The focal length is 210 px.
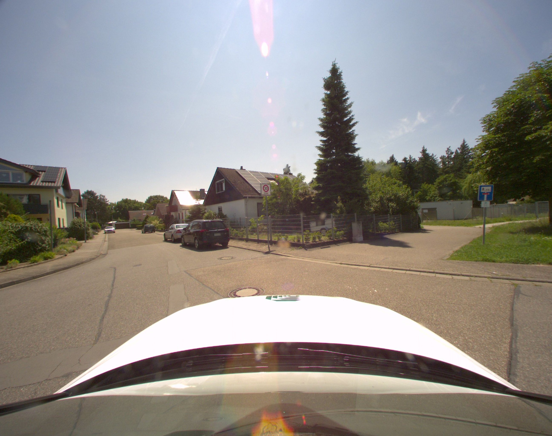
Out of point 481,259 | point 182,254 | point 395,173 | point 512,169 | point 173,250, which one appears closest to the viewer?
point 481,259

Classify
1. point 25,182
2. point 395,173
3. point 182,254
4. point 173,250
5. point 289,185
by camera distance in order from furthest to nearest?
1. point 395,173
2. point 25,182
3. point 289,185
4. point 173,250
5. point 182,254

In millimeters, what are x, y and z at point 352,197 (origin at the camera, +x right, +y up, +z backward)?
(5564, 1418, -15748)

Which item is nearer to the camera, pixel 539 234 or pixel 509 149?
pixel 539 234

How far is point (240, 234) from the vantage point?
15.3 m

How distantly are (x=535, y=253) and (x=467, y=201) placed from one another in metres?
48.5

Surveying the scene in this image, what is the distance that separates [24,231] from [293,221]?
15805mm

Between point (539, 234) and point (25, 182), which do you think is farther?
point (25, 182)

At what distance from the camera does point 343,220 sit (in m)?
13.5

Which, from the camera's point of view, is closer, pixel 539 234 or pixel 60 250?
pixel 539 234

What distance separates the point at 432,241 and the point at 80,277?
15012 mm

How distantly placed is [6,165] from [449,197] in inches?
2976

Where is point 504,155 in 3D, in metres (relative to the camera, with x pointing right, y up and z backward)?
(13.06, 3.51, -12.00)

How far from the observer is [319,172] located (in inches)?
678

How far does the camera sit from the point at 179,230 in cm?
1563

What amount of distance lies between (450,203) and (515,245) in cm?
4207

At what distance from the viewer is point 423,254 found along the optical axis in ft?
24.4

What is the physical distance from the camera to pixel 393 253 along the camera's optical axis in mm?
7927

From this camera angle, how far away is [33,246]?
9880mm

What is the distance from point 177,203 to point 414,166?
67768mm

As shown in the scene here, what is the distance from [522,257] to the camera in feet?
18.7

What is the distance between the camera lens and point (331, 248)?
9436 mm

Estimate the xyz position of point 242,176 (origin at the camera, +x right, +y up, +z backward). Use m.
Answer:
(-4.16, 4.46, -23.13)
